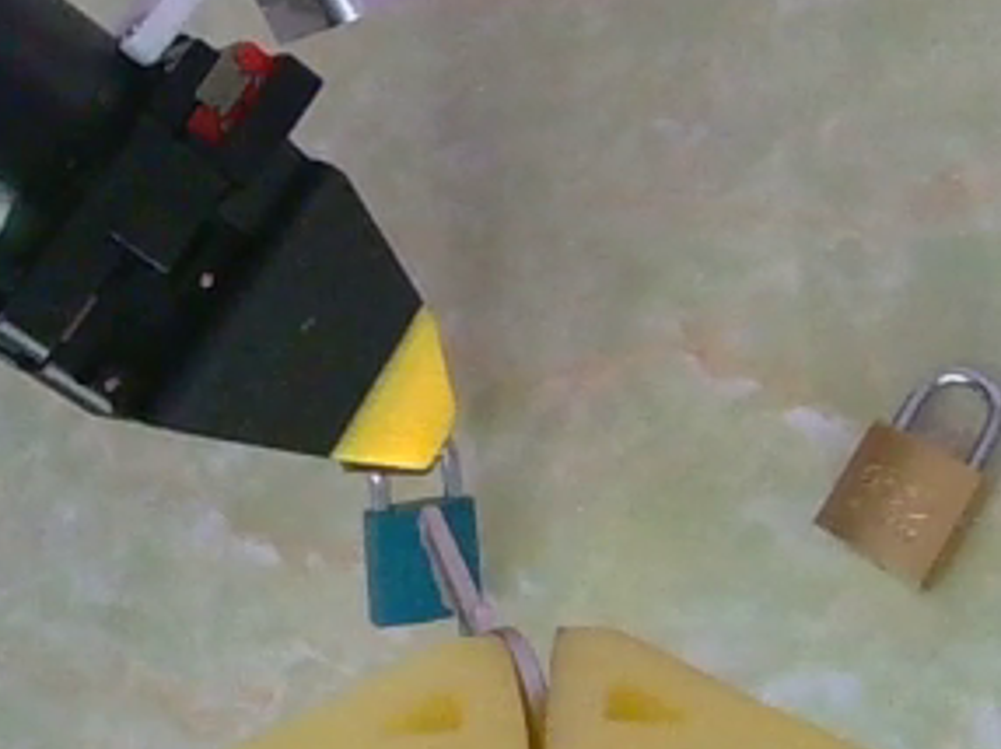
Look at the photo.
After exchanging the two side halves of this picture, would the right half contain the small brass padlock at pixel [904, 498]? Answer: no
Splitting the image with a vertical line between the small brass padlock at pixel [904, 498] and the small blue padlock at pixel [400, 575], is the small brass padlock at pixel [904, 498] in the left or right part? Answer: right
